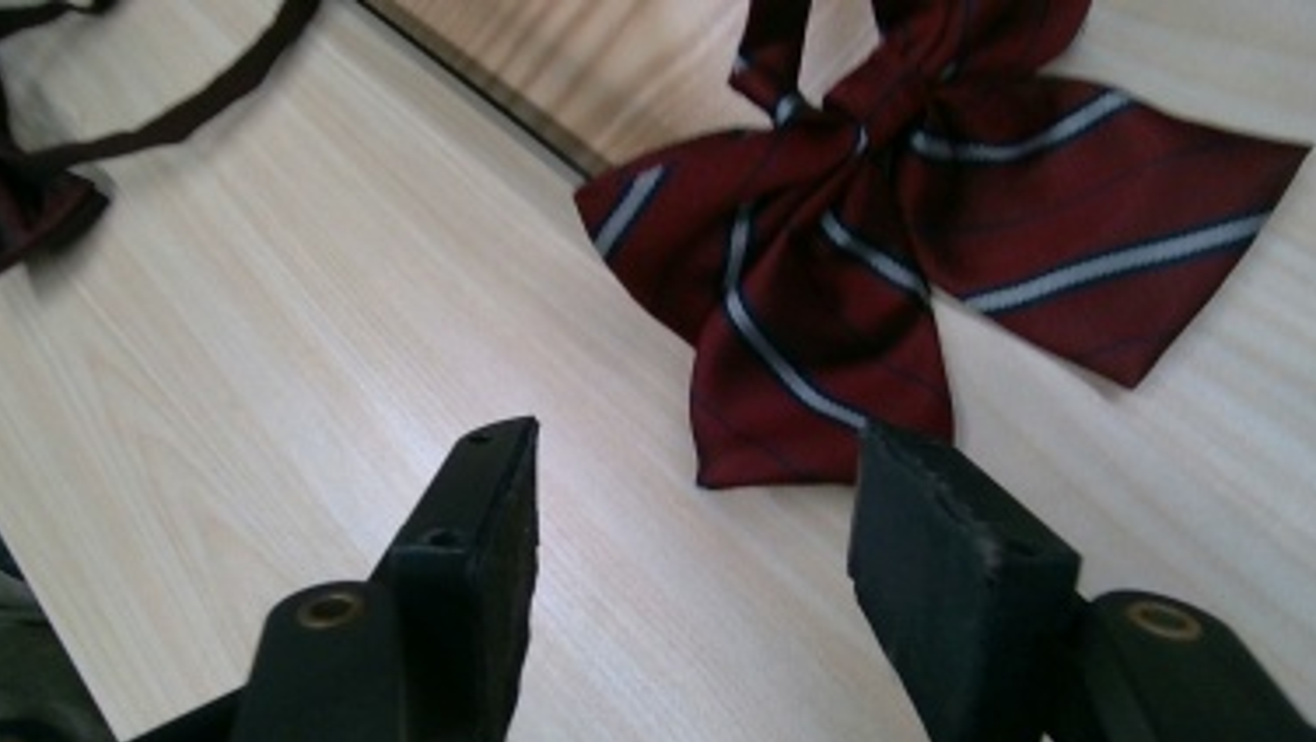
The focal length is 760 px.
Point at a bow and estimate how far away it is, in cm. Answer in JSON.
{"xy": [974, 180], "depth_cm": 18.1}
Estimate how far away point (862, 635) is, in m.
0.18
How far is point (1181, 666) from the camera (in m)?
0.06
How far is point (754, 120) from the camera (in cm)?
19.8
